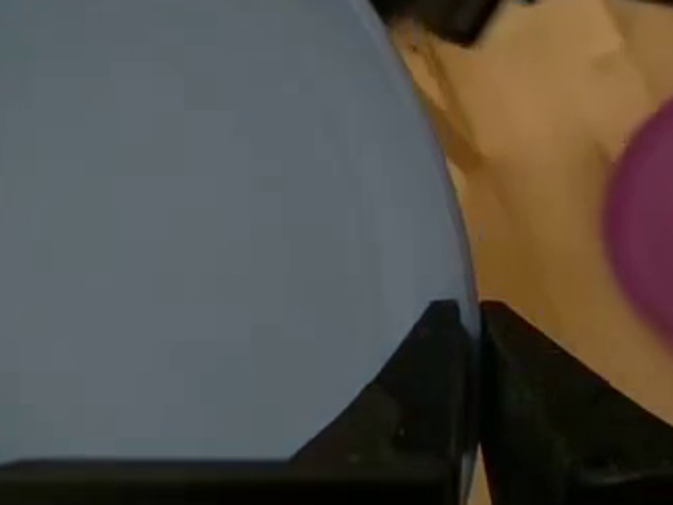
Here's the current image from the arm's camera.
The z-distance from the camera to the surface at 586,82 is 18.5in.
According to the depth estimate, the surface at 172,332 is 5.8in from the camera.
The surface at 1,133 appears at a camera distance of 6.0in.
